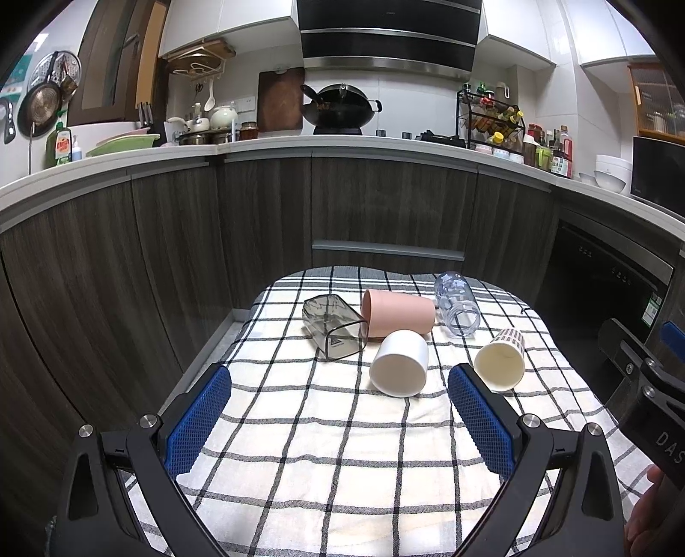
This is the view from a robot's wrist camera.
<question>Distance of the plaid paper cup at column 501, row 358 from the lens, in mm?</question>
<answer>288 mm</answer>
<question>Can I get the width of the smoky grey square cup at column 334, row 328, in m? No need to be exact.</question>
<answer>0.07 m</answer>
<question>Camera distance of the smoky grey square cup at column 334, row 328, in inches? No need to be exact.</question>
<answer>14 in</answer>
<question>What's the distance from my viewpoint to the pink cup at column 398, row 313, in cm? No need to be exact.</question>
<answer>37 cm</answer>
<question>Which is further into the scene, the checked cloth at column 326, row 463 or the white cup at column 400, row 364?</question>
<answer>The white cup</answer>
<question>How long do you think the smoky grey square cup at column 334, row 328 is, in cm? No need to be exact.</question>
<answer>11 cm</answer>
